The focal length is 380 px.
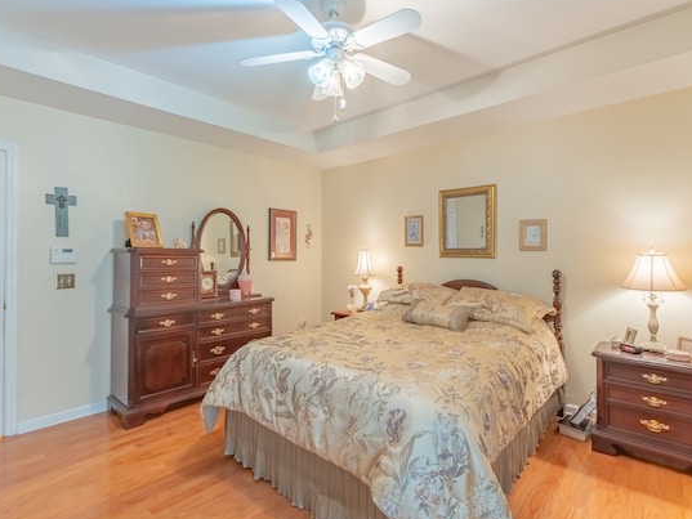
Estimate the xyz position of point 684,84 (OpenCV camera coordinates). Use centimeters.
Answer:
(228, -118, 245)

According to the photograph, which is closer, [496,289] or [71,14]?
[71,14]

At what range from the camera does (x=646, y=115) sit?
266cm

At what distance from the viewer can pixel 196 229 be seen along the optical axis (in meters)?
3.80

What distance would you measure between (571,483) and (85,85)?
13.0 feet

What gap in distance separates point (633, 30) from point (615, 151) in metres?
0.87

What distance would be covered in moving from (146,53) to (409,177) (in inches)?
102

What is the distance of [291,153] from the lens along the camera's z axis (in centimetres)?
418

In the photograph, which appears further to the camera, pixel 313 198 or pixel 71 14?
pixel 313 198

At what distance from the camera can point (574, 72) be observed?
2436mm

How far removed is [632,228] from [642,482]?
1.68 m

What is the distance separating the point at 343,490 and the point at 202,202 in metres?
3.00

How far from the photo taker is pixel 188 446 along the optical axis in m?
2.67

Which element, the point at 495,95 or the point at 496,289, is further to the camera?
the point at 496,289

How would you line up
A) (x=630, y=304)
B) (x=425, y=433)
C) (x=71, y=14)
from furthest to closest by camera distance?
(x=630, y=304) → (x=71, y=14) → (x=425, y=433)

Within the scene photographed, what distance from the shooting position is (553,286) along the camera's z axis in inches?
121

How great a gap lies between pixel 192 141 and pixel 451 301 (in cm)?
291

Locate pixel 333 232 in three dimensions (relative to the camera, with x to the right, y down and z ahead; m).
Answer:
(-0.16, -0.35, 4.89)

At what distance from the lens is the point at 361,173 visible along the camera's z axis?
4548mm

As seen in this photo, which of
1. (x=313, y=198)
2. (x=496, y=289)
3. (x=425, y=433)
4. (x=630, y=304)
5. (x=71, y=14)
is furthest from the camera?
(x=313, y=198)

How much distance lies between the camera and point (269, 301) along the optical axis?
388 cm

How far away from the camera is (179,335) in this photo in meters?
3.22

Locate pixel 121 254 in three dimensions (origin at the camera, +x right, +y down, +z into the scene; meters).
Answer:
(-1.84, -0.04, 3.16)
